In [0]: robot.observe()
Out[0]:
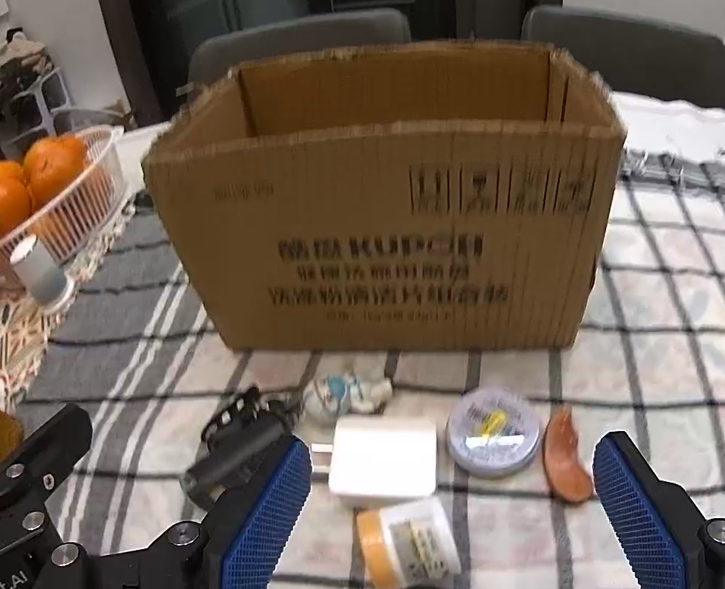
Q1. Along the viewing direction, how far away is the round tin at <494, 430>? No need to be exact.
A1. 22 centimeters

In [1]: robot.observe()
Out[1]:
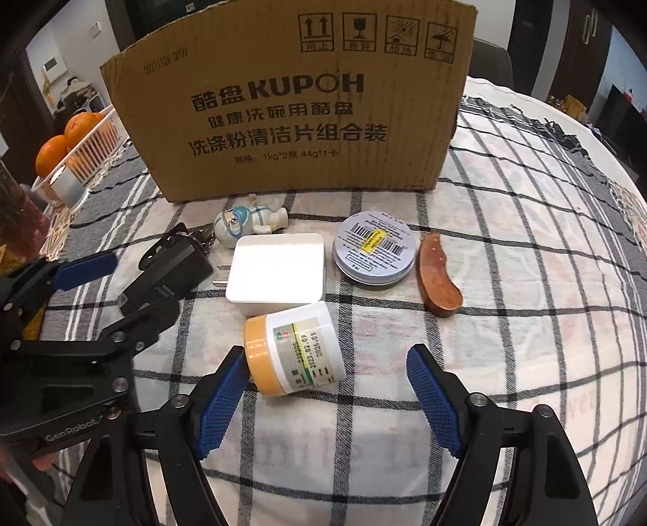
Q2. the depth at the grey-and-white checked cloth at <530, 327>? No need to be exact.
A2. 13 centimeters

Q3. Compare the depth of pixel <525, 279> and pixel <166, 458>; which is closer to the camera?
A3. pixel <166, 458>

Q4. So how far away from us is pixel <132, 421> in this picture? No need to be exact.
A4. 5 centimeters

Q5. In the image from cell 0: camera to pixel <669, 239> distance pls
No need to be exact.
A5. 32 centimeters

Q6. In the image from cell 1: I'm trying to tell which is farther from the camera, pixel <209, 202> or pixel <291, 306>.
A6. pixel <209, 202>

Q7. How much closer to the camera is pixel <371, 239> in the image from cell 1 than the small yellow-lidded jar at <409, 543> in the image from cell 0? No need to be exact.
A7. 2 centimeters

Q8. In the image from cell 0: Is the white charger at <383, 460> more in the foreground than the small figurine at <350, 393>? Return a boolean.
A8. true

